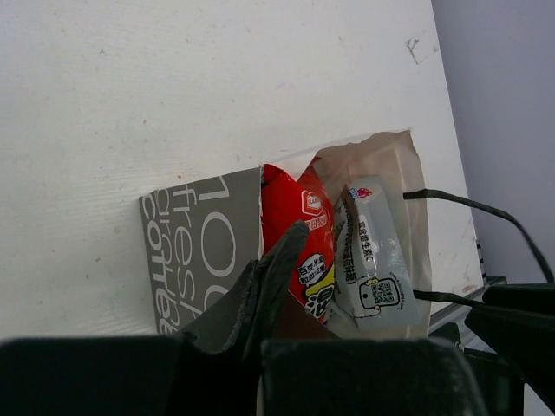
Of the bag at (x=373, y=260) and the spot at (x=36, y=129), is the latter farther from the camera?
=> Yes
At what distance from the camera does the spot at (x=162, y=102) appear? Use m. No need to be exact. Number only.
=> 0.33
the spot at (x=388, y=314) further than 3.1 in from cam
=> Yes
